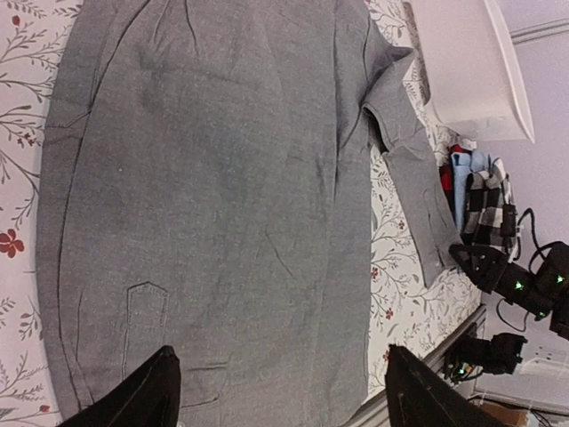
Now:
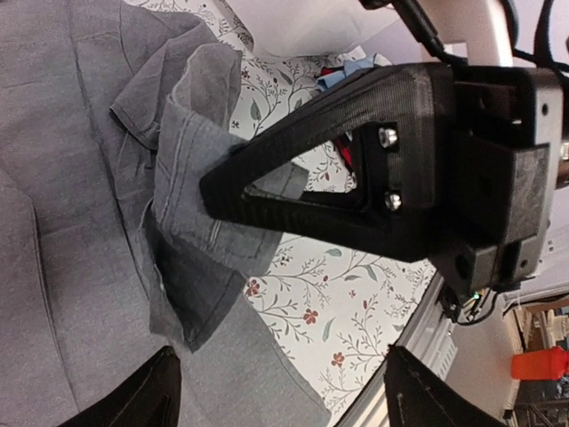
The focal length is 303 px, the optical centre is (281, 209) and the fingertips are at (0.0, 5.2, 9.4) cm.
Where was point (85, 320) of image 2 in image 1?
[283, 235]
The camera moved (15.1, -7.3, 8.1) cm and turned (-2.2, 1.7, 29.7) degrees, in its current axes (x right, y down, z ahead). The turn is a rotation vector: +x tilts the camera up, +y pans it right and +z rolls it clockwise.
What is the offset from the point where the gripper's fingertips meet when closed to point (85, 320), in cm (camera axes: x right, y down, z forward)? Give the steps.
Same point in image 1: (283, 235)
Lens distortion: too large to triangulate
Depth ≈ 18.6 cm
Right of the camera ≈ -14.8 cm
Down from the camera ≈ 8.4 cm
From the fingertips = (right, down, depth) - fingertips = (-14.8, 8.4, 18.6) - (0.0, 5.2, 9.4) = (-14.8, 3.2, 9.2) cm
If I closed now, would that point be between the fingertips? no
